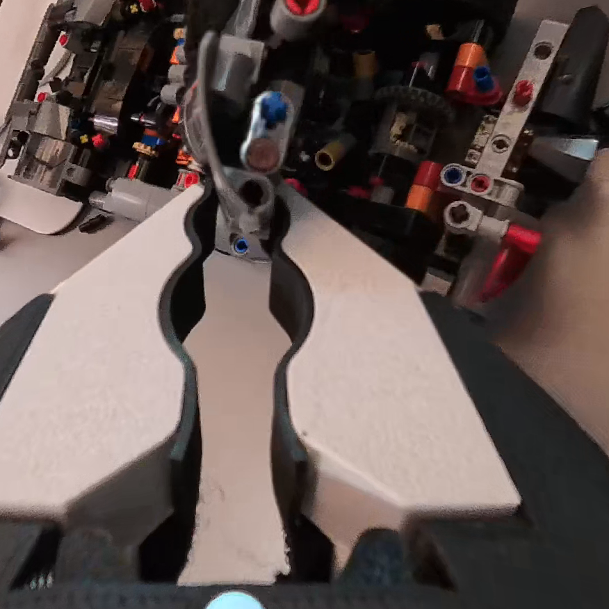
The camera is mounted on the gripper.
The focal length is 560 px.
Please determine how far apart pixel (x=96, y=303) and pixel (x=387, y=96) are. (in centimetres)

13.8 cm.

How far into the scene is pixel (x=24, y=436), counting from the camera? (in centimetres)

6.9 cm.

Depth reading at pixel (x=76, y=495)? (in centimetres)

6.4 cm.

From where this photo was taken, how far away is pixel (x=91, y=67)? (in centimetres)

25.2 cm.

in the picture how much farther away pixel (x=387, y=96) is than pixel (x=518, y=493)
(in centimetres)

11.9 cm.

